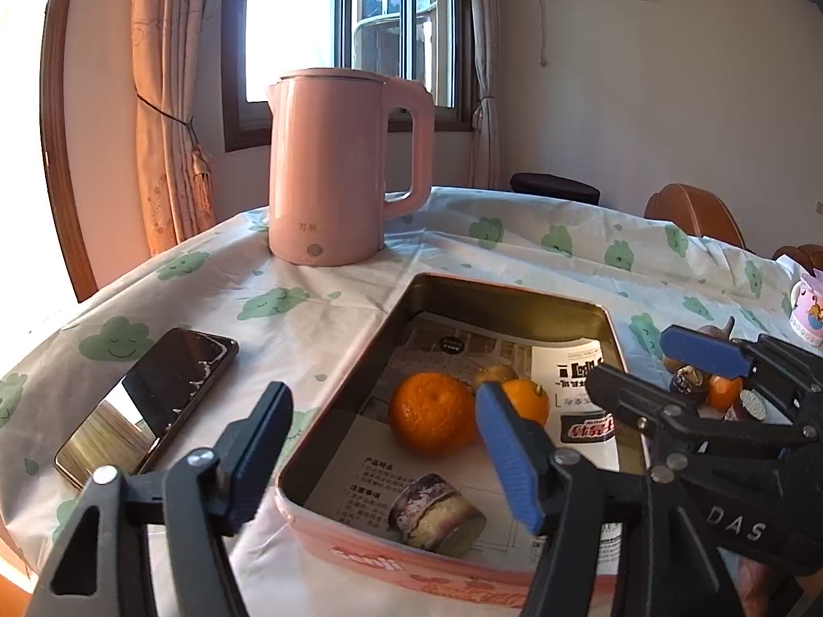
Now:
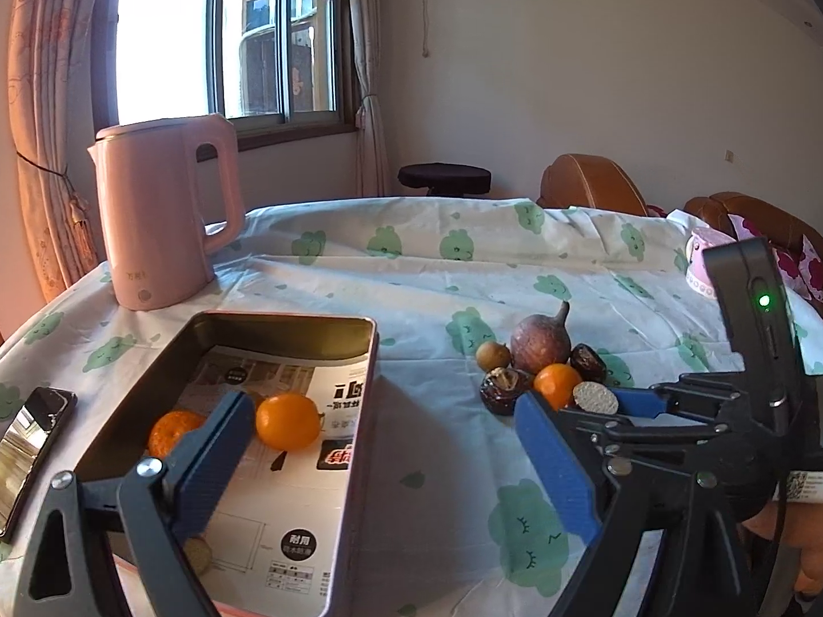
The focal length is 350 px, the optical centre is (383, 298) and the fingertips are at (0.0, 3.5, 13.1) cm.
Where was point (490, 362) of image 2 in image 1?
[676, 361]
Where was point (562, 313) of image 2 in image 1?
[728, 328]
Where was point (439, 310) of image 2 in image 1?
[620, 311]
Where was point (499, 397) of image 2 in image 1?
[690, 391]
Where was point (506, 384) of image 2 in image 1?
[696, 379]
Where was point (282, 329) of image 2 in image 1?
[503, 304]
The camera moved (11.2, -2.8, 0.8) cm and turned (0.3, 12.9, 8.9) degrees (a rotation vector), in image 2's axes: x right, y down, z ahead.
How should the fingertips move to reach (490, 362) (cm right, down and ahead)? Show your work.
In image 1: (676, 361)
Lens distortion: too large to triangulate
Estimated depth ~ 24.6 cm
Right of the camera ~ 7.9 cm
Down from the camera ~ 4.7 cm
Offset = (right, down, depth) - fingertips = (7.9, 4.7, 24.6) - (0.0, 3.5, 13.1) = (7.9, 1.2, 11.5) cm
Between the fingers? no
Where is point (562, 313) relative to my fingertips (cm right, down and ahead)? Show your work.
In image 1: (728, 328)
Lens distortion: too large to triangulate
Estimated depth ~ 24.0 cm
Right of the camera ~ 13.6 cm
Down from the camera ~ 1.2 cm
Offset = (right, down, depth) - fingertips = (13.6, 1.2, 24.0) - (0.0, 3.5, 13.1) = (13.6, -2.3, 10.9) cm
Between the fingers? no
